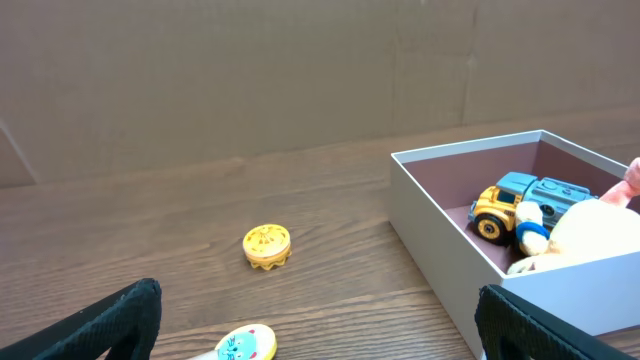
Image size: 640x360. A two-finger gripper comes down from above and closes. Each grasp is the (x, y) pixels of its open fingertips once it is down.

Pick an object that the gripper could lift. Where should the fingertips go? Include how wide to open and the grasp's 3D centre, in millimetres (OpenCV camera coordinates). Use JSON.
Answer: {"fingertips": [[237, 260], [300, 245]], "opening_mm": 70, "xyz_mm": [-57, 78, 357]}

